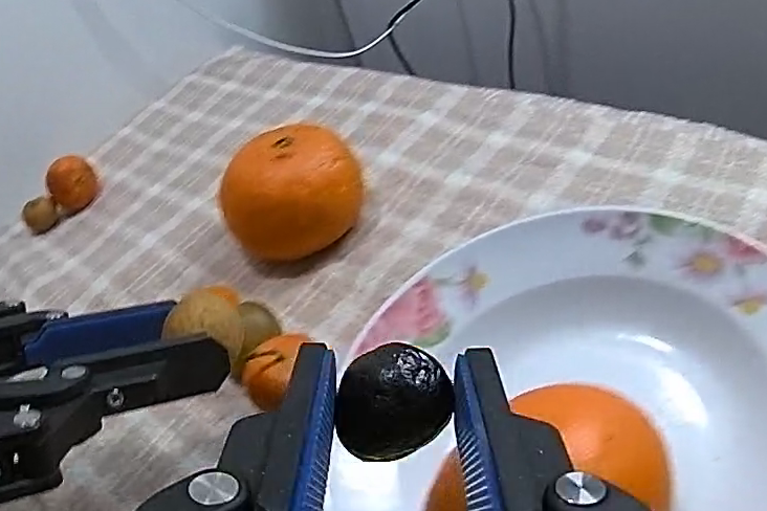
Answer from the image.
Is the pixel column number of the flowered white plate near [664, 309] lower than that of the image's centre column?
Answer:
no
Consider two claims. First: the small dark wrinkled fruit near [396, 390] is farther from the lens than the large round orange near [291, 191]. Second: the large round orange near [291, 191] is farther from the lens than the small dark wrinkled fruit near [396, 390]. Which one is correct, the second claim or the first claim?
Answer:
the second claim
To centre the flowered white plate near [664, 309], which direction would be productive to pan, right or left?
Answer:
right
